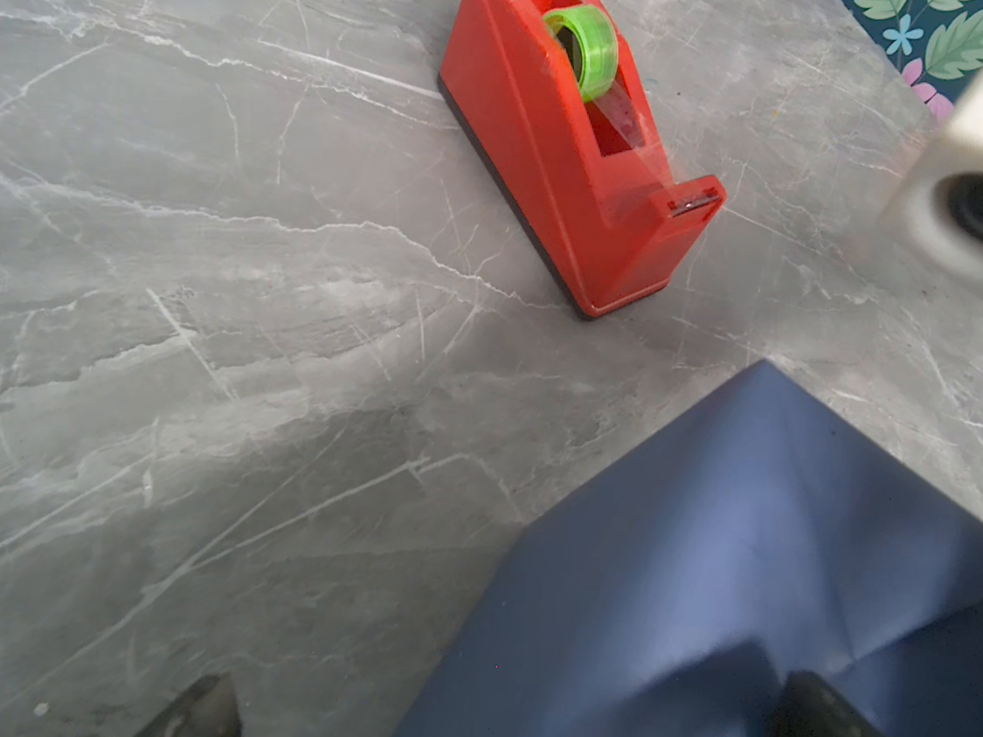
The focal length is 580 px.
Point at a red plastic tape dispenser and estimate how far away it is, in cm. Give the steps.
Position in the image: (548, 145)
Edges: (496, 171), (639, 78)
Apparent size = √((639 - 496)² + (171 - 78)²) = 171 px
Actual size ≈ 7.8 cm
Depth = focal length · actual size / apparent size = 580 · 7.8 / 171 = 26.5 cm
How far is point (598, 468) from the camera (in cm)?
25.6
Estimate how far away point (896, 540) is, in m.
0.113
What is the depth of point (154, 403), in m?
0.204
